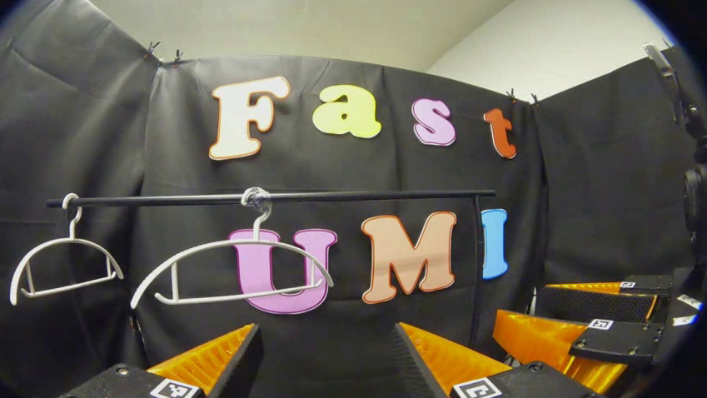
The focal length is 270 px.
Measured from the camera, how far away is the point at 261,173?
722 mm

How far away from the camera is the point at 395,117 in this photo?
865 millimetres

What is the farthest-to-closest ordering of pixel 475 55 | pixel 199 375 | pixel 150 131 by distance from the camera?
1. pixel 475 55
2. pixel 150 131
3. pixel 199 375

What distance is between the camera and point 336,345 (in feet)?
2.136

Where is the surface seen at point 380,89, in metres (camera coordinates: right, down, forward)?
(0.106, -0.446, 0.882)

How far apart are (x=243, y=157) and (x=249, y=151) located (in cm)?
2.8

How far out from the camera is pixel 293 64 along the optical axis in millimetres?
842

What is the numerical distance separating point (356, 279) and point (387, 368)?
38.0 cm

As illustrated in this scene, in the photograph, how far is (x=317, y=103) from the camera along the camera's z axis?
80.7cm

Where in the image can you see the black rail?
(379, 196)

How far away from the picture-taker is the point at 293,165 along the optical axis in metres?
0.740

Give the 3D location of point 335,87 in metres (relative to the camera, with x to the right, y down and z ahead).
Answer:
(-0.055, -0.436, 0.837)

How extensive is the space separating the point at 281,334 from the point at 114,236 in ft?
1.846

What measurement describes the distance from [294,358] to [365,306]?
0.883 feet

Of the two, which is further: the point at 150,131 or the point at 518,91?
the point at 518,91

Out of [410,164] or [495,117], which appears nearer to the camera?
[410,164]

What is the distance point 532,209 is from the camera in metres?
0.833

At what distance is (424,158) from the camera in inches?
33.51
